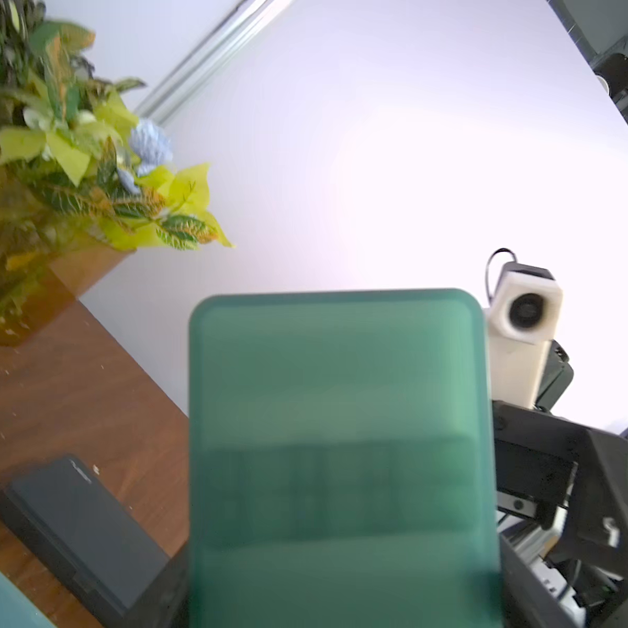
The end effector reaches the green case near x=343, y=476 with its fingertips after moving 0.3 centimeters to the left, 3.0 centimeters up and 0.9 centimeters back.
